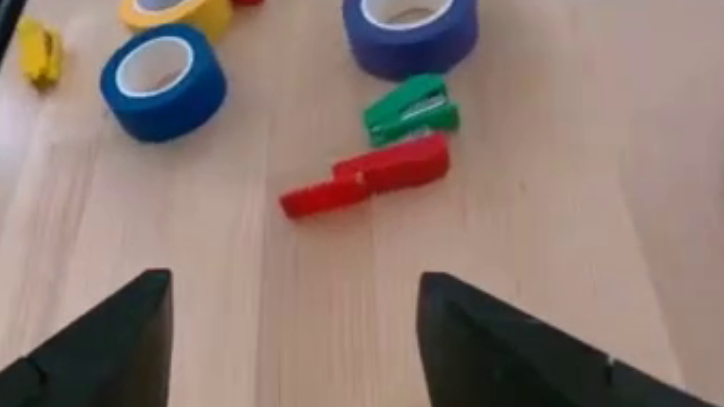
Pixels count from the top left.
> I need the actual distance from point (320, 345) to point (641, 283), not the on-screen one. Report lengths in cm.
About 11.2 cm.
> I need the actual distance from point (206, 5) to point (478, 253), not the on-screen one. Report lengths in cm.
About 19.7 cm.
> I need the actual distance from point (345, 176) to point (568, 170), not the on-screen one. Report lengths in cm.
About 8.5 cm.
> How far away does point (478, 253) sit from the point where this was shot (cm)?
About 27.1 cm.
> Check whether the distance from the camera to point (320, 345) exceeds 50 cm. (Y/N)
N.
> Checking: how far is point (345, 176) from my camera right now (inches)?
About 11.2 in.
